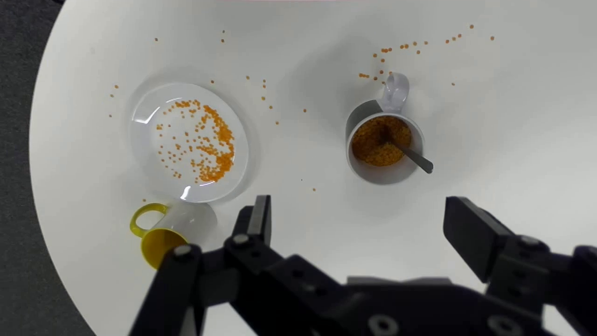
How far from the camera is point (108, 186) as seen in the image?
0.557 meters

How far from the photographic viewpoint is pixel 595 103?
0.423 metres

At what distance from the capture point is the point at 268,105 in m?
0.470

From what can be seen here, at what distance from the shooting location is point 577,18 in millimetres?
392

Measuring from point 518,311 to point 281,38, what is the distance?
0.415 metres

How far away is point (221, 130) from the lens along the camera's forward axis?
0.492 m

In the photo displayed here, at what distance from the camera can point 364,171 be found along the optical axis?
453 millimetres

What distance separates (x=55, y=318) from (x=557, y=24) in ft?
7.349

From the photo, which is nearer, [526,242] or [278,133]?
[526,242]

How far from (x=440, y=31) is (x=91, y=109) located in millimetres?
495

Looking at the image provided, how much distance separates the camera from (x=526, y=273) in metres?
0.097

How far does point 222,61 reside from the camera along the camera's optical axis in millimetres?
455

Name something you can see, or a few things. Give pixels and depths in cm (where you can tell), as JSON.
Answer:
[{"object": "yellow-and-white mug", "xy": [193, 223], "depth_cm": 49.7}, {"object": "white plate", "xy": [148, 161], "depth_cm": 52.1}, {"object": "utensil", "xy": [417, 159]}, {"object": "dark mug", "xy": [385, 177], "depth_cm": 45.4}]

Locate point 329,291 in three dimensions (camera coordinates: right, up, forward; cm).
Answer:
(0.8, -3.1, 8.6)

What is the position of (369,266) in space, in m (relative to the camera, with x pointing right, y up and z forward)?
(0.116, -0.157, 0.551)

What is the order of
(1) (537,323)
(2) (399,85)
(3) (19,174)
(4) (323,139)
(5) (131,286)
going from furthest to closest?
(3) (19,174) > (5) (131,286) > (4) (323,139) > (2) (399,85) > (1) (537,323)

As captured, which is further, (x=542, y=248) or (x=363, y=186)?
(x=363, y=186)

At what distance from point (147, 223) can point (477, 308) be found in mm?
573
